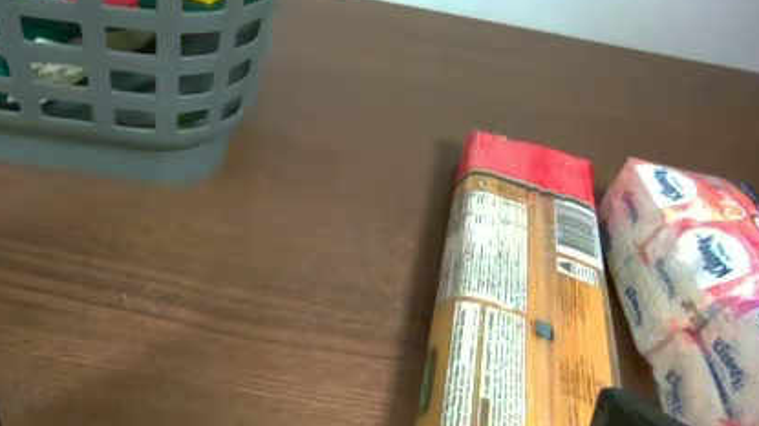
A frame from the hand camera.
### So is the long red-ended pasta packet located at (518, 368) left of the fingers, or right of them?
Right.

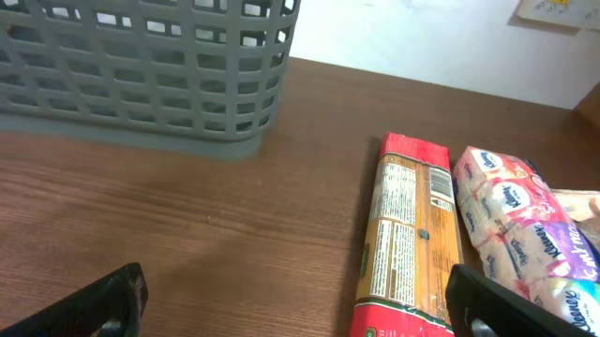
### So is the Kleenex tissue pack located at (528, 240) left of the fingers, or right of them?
Right.

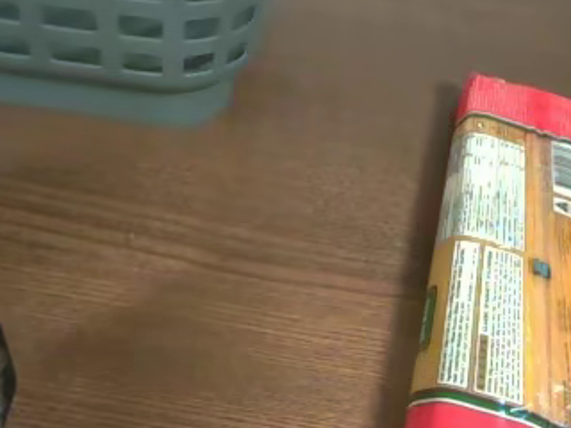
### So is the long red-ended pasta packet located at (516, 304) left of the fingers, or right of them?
Right.

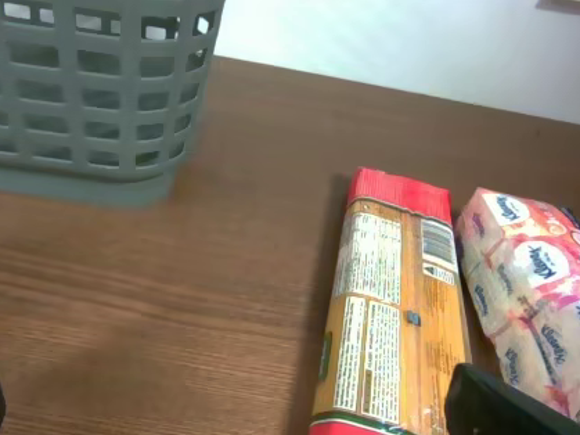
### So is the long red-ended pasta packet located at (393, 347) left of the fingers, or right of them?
Right.

